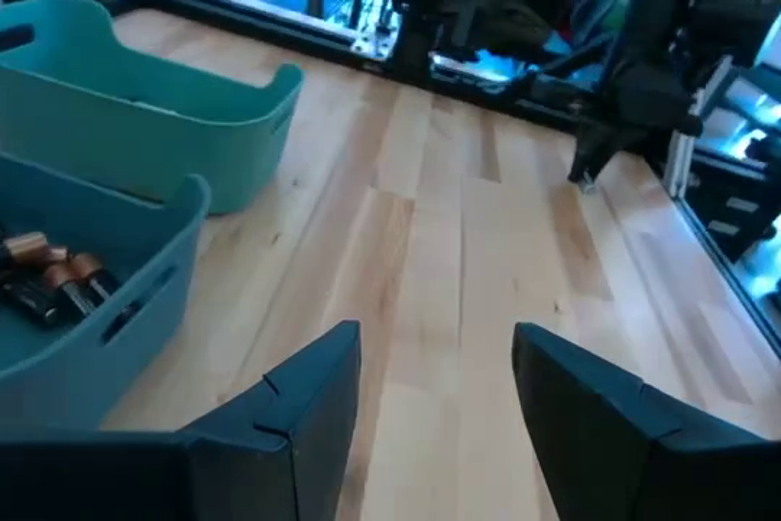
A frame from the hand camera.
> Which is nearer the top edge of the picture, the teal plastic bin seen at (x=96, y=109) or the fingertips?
The teal plastic bin seen at (x=96, y=109).
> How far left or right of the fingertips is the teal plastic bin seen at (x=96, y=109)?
18.9 cm left.
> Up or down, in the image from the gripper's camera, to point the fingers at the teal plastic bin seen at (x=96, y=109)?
Up.
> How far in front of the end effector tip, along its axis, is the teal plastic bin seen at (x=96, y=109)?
19.2 cm.
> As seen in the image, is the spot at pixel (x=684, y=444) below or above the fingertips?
Below.
